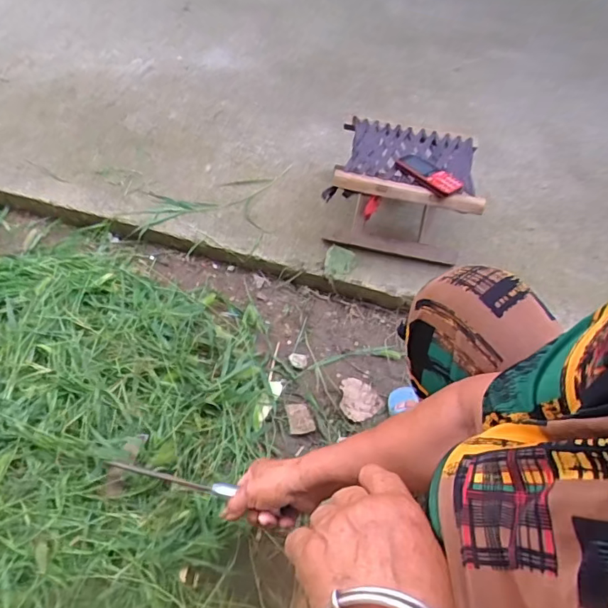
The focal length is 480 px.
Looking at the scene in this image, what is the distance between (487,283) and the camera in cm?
46.8

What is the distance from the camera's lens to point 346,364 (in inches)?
35.33

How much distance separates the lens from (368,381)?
0.882 metres

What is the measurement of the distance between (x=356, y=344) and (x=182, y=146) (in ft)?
2.199

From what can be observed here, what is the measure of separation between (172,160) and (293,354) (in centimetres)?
58.1

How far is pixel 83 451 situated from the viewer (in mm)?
720

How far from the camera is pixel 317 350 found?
91.0 cm

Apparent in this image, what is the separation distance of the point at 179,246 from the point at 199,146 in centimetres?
33.3

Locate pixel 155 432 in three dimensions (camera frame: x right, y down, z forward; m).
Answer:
(-0.232, 0.202, 0.758)

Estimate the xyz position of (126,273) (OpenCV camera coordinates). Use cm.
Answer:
(-35.4, -6.0, 96.1)

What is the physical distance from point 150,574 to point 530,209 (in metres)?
1.075

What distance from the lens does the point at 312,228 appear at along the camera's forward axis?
103.7 centimetres

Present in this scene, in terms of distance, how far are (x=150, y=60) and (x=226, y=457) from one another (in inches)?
48.84

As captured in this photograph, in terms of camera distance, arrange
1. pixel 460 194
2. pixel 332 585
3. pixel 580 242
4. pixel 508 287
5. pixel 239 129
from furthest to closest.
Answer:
pixel 239 129, pixel 580 242, pixel 460 194, pixel 508 287, pixel 332 585

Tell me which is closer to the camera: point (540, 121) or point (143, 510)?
point (143, 510)

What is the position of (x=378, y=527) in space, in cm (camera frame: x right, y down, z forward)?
(4.1, 12.3, 26.6)

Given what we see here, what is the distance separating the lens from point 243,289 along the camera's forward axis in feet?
3.231

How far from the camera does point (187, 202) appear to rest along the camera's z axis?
1067 mm

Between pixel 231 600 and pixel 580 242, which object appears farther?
pixel 580 242

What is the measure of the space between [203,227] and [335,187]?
30.4 centimetres

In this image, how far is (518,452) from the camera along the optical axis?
0.878ft

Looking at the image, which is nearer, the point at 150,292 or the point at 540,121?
the point at 150,292

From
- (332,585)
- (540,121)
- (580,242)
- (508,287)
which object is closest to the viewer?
(332,585)
